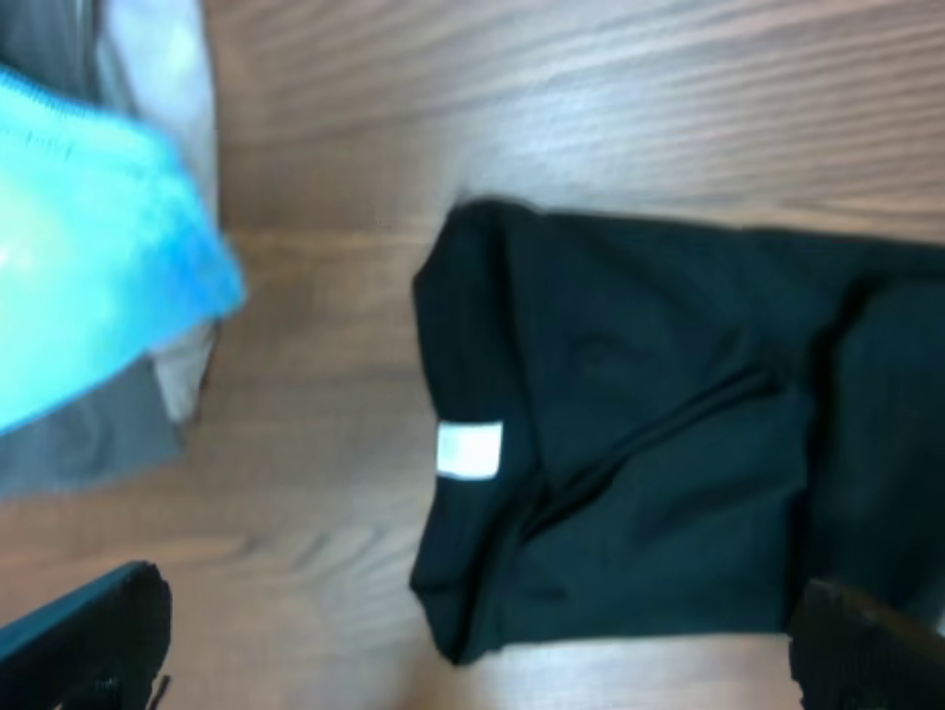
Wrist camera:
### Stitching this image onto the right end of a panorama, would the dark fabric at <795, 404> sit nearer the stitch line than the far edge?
no

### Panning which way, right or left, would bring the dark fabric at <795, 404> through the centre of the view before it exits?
right

